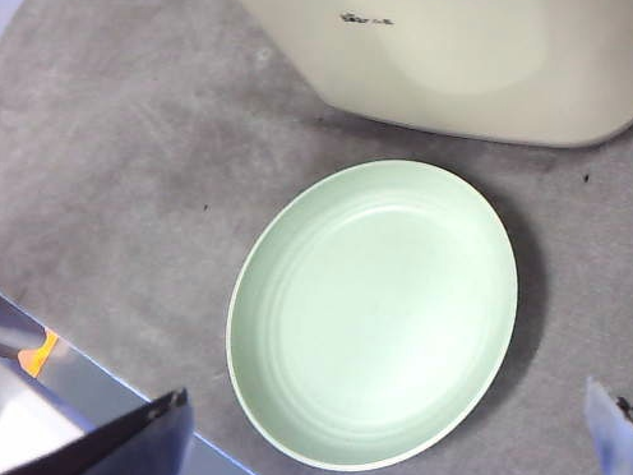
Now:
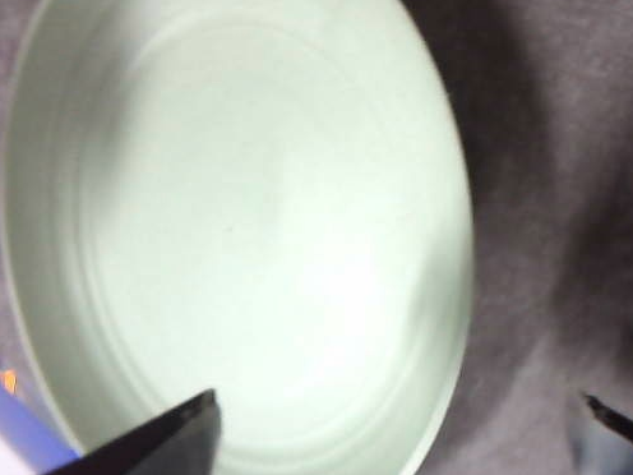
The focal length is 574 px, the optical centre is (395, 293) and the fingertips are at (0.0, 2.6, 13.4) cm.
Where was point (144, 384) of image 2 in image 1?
[292, 394]
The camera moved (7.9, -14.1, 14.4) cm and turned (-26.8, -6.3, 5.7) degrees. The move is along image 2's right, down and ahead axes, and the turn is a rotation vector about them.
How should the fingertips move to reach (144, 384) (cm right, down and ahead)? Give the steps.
Same point in image 1: (292, 394)
Lens distortion: small
Without the rotation = (292, 394) rotated by (26.8, 6.3, -5.7) degrees = (352, 127)
Parallax in y = 127 - 384 = -257 px
Pixels from centre = 127 - 293 = -166 px
Depth = (focal length * move down - pixels from centre * move ahead) / parallax = (574 * (-14.1) - (-166) * 14.4) / (-257) = (-8093.4 - (-2390.4)) / (-257) = -5703 / (-257) = 22.2 cm
Right of the camera = (x - centre x) * depth / focal length = (144 - 395) * 22.2 / 574 = -9.7 cm
Down from the camera = (y - centre y) * depth / focal length = (384 - 293) * 22.2 / 574 = 3.5 cm
Offset = (right, down, depth) - fingertips = (-9.7, 3.5, 22.2) - (0.0, 2.6, 13.4) = (-9.7, 0.9, 8.8) cm
Between the fingers? no
